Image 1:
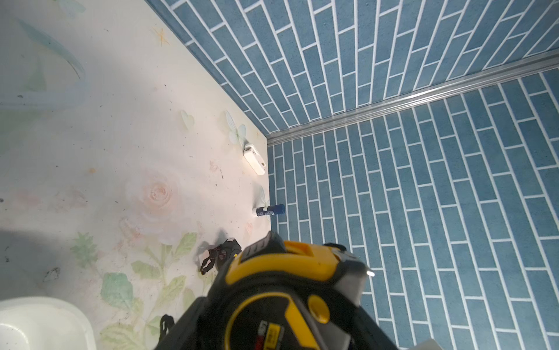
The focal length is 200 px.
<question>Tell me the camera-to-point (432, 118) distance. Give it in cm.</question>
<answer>Close to 59.5 cm.</answer>
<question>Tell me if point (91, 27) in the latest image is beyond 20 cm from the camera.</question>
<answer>Yes</answer>
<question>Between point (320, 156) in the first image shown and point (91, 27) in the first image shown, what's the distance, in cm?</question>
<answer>I'd say 60.8 cm.</answer>
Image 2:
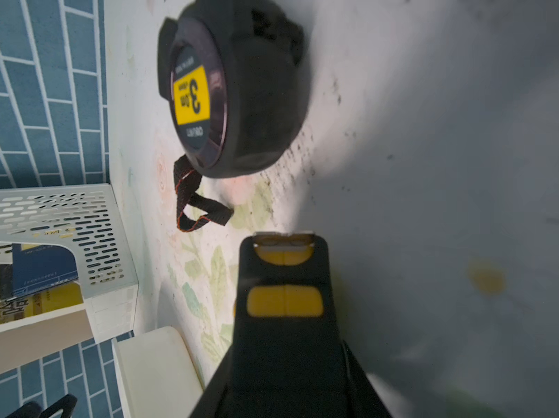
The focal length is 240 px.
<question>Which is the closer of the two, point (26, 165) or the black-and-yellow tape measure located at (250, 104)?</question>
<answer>It looks like the black-and-yellow tape measure located at (250, 104) is nearer.</answer>
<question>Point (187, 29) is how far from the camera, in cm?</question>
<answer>Somewhere near 8.0 cm.</answer>
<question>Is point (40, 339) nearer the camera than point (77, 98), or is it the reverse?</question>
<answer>Point (77, 98) is closer to the camera.</answer>
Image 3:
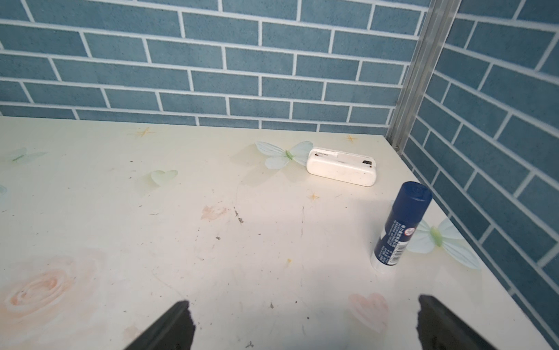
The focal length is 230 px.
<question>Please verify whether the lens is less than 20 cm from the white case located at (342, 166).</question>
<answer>No</answer>
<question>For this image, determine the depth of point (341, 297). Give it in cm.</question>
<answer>Estimated at 21.3 cm.</answer>
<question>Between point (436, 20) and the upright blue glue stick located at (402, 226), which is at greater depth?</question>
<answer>That's point (436, 20).</answer>
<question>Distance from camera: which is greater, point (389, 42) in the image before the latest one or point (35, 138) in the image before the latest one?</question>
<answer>Probably point (35, 138) in the image before the latest one.</answer>
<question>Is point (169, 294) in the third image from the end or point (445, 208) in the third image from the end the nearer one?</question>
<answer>Point (169, 294) in the third image from the end is closer to the camera.</answer>
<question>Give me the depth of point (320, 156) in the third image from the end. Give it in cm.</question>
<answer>Around 69.9 cm.</answer>
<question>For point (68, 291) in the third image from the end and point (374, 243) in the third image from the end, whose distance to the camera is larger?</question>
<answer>The farther one is point (374, 243) in the third image from the end.</answer>
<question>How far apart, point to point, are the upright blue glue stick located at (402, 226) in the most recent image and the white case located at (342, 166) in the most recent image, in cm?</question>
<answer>roughly 15.2 cm</answer>
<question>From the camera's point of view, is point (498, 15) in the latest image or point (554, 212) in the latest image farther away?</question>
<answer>point (498, 15) in the latest image</answer>
